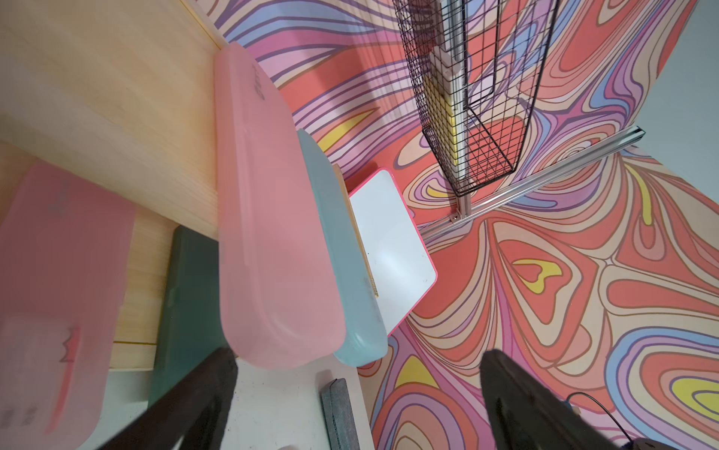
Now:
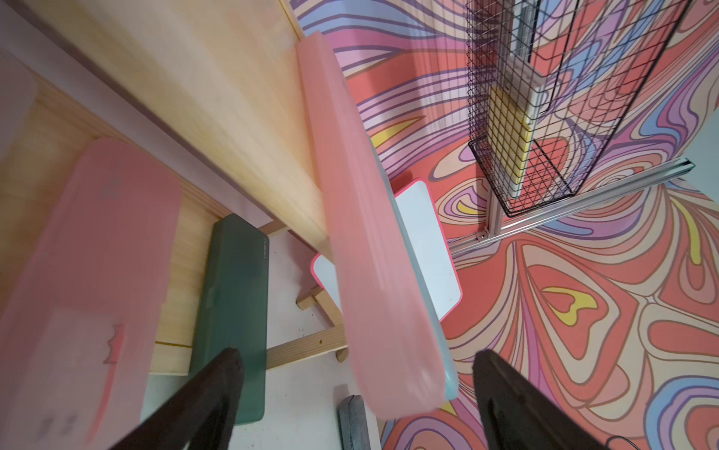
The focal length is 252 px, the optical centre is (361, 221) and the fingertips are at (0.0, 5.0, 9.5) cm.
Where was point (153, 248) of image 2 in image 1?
[107, 256]
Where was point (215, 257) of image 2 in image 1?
[176, 261]
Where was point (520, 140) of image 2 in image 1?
[448, 125]
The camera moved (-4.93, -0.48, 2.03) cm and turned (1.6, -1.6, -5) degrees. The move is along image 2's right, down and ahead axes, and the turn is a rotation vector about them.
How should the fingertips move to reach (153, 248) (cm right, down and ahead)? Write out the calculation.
In image 1: (107, 256)
Lens distortion: small
With the camera's turn undone = (107, 256) rotated by (-1.6, 1.6, 5) degrees = (118, 241)
Parallax in x = 118 − 153 = -35 px
Pixels from centre = 118 − 361 = -243 px
Depth = (focal length × move right − pixels from centre × move ahead) ÷ parallax = (252 × (-4.93) − (-243) × 2.03) ÷ (-35) = (-1242.36 − (-493.29)) ÷ (-35) = -749.07 ÷ (-35) = 21.4 cm
Right of the camera ≈ -17.7 cm
Down from the camera ≈ 2.1 cm
From the fingertips = (right, down, depth) − fingertips = (-17.7, 2.1, 21.4) − (0.0, 5.0, 9.5) = (-17.7, -2.9, 11.9) cm
Is that point where the fingertips would close? no
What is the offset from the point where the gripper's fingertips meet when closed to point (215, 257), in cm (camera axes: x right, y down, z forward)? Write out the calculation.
In image 1: (176, 261)
Lens distortion: small
With the camera's turn undone = (176, 261) rotated by (-1.6, 1.6, 5) degrees = (183, 252)
Parallax in x = 183 − 215 = -32 px
Pixels from centre = 183 − 361 = -178 px
Depth = (focal length × move right − pixels from centre × move ahead) ÷ parallax = (252 × (-4.93) − (-178) × 2.03) ÷ (-32) = (-1242.36 − (-361.34)) ÷ (-32) = -881.02 ÷ (-32) = 27.5 cm
Right of the camera ≈ -15.9 cm
Down from the camera ≈ 3.7 cm
From the fingertips = (right, down, depth) − fingertips = (-15.9, 3.7, 27.5) − (0.0, 5.0, 9.5) = (-15.9, -1.3, 18.0) cm
Is that point where the fingertips would close? no
